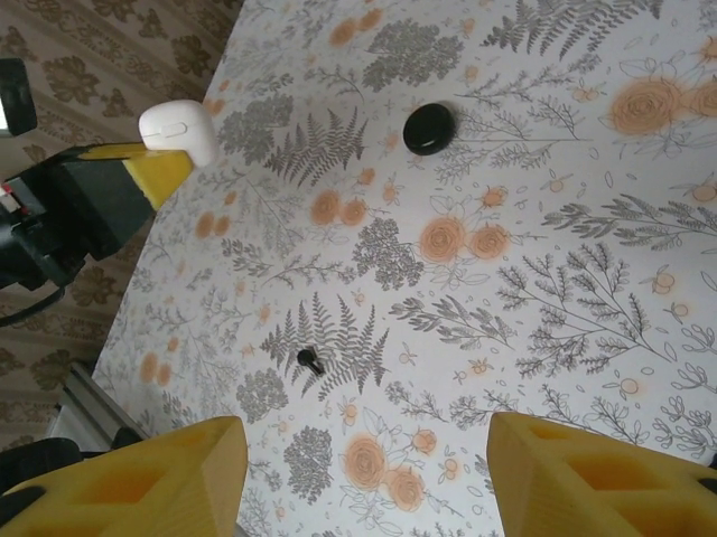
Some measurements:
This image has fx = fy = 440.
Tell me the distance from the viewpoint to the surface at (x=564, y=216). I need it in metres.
Approximately 0.318 metres

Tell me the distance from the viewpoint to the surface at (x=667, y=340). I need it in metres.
Approximately 0.261 metres

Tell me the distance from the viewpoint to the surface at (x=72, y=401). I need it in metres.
Approximately 0.672 metres

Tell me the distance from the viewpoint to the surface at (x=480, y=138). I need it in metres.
Approximately 0.379 metres

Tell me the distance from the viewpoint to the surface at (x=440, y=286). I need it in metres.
Approximately 0.360 metres

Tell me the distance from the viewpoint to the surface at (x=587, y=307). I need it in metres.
Approximately 0.292 metres

